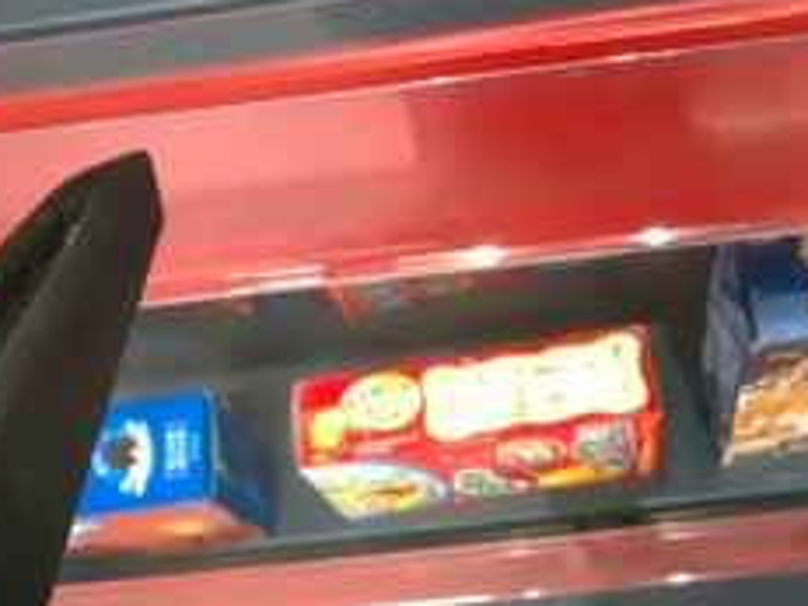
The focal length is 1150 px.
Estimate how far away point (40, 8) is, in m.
0.160
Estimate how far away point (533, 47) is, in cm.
15.7
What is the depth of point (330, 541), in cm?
50.8
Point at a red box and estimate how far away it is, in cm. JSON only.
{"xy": [522, 418], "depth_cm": 44.8}
